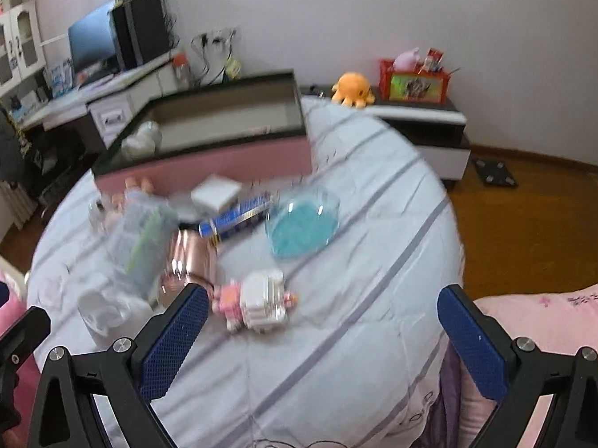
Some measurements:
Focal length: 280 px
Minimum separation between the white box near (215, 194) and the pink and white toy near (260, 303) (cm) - 9 centimetres
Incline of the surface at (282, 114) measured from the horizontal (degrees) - 2 degrees
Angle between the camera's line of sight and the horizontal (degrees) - 47 degrees
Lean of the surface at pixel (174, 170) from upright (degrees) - 3 degrees
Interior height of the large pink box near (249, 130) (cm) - 5 centimetres
